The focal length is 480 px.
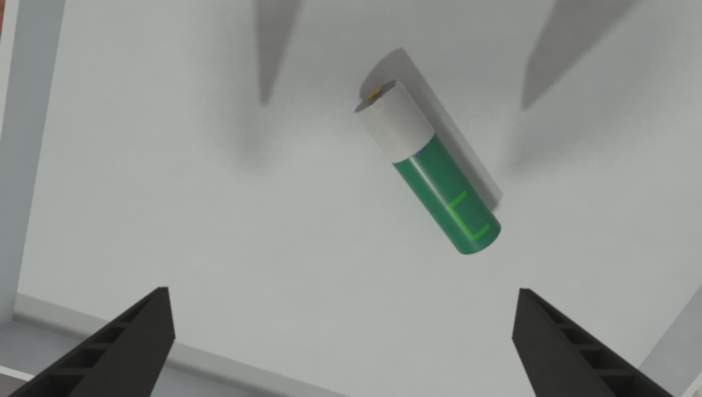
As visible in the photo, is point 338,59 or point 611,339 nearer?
point 338,59

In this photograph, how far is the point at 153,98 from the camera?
167 mm

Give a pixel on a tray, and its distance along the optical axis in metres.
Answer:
(314, 212), 0.183 metres

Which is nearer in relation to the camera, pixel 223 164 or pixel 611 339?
pixel 223 164

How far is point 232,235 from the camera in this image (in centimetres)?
18.6

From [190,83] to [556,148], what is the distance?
0.13m

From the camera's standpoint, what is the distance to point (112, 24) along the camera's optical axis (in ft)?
0.52

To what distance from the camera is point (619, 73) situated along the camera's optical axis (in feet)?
0.54

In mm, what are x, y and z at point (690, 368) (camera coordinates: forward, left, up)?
(185, -131, -66)

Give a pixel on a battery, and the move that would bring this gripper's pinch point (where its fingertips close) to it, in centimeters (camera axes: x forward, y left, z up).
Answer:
[428,167], offset (3.8, -2.7, 3.9)

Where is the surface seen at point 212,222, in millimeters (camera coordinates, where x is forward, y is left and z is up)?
(184, 53, -9)

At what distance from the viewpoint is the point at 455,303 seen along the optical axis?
0.20 meters

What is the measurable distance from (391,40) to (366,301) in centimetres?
10.2

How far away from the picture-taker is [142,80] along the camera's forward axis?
16.5 centimetres

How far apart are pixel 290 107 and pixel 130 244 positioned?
0.277ft

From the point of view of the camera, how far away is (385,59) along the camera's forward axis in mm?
162

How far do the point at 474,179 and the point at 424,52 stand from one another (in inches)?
1.96

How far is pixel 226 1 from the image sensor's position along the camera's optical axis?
156 millimetres

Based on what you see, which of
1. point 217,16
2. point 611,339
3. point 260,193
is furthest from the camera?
point 611,339
